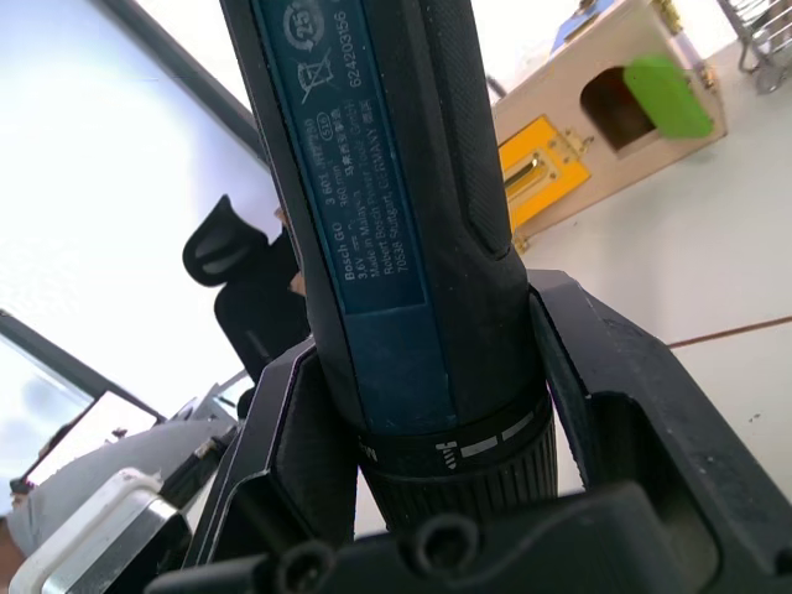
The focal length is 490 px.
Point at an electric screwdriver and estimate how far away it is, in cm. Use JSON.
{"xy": [369, 102], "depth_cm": 5.9}
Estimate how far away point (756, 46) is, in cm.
34.8
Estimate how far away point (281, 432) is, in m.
0.065
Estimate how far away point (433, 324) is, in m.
0.066
